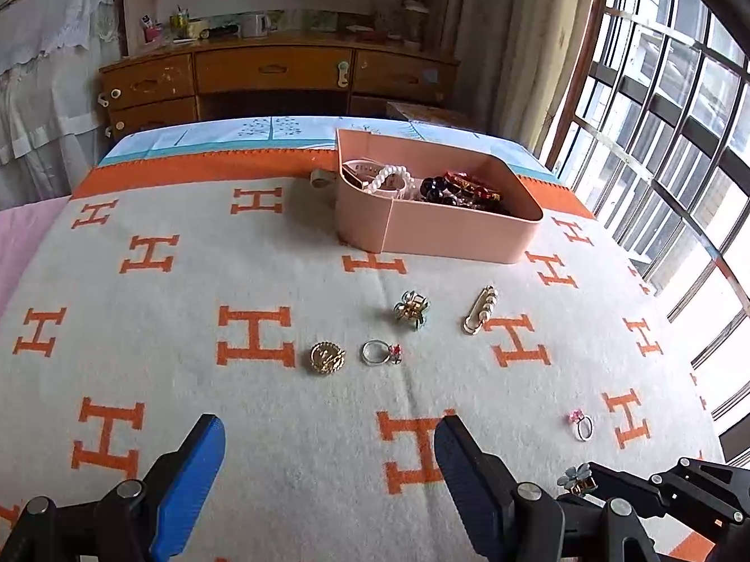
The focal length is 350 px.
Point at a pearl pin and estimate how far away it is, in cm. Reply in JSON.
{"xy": [480, 310], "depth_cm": 22.6}
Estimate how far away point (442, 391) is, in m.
0.189
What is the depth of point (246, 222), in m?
0.271
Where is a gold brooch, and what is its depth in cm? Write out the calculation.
Position in the image: (328, 358)
Edge pixels: (309, 357), (345, 357)
Apparent size = 345 − 309 = 36 px
Physical size ≈ 2.0 cm
Depth = focal length × physical size / apparent size = 350 × 2.0 / 36 = 19.4 cm
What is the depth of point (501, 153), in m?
0.432
